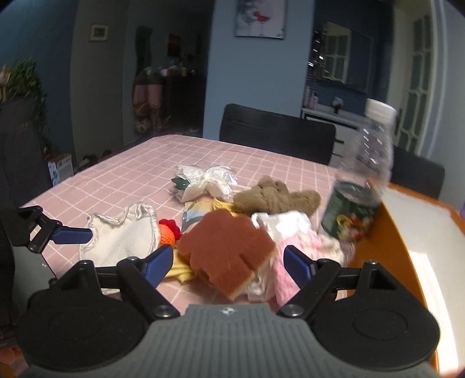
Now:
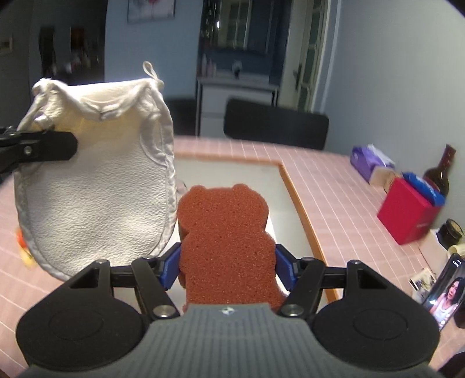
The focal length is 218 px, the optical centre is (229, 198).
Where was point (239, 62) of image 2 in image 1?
[340, 97]
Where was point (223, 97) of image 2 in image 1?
hidden
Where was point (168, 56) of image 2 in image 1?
[275, 79]
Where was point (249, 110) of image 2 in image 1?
hidden
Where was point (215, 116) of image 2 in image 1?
hidden
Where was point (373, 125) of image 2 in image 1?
out of view
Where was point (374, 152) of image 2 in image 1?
out of view
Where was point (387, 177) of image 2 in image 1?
out of view
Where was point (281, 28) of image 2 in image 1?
[381, 67]
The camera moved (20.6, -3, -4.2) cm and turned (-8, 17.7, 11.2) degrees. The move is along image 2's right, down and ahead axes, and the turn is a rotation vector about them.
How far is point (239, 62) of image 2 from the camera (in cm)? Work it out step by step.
In image 1: (340, 97)
Lens distortion: too large to triangulate
Depth by eye: about 202.7 cm
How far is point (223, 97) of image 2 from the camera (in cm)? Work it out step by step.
In image 1: hidden, so can't triangulate
Depth by eye: about 185.2 cm
